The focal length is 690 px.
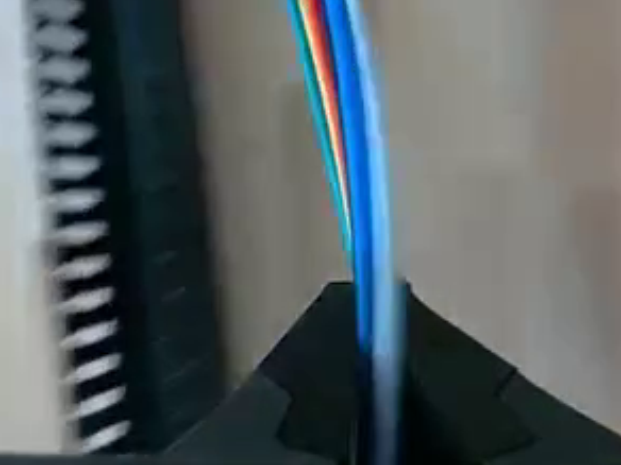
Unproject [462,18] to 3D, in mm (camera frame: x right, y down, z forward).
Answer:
(61, -86, 272)

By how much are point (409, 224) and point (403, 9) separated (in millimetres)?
88

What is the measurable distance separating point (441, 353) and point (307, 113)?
22.0 cm

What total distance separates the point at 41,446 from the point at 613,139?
289 millimetres

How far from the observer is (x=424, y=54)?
277 millimetres

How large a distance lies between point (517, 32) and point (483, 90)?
0.03m

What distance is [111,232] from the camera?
11.72 inches

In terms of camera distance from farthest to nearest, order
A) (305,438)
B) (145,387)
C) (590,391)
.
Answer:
(145,387)
(590,391)
(305,438)

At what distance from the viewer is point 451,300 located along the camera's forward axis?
0.28 metres

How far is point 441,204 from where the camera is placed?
0.906 feet

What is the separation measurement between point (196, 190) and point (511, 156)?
13.4cm

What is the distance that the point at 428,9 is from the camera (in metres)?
0.28

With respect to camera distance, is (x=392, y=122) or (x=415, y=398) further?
(x=392, y=122)

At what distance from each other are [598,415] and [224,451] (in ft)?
0.78

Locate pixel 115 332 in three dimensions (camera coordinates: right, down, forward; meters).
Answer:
(-0.084, 0.043, 0.298)

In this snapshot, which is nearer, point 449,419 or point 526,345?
point 449,419

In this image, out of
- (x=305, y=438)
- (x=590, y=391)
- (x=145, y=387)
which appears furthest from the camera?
(x=145, y=387)

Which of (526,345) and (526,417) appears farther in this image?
(526,345)

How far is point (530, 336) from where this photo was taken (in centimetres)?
26.8

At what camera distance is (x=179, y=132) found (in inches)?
11.87

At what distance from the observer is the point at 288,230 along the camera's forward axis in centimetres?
29.5

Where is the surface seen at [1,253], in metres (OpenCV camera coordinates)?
(-0.153, 0.010, 0.337)

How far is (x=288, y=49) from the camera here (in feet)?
0.96
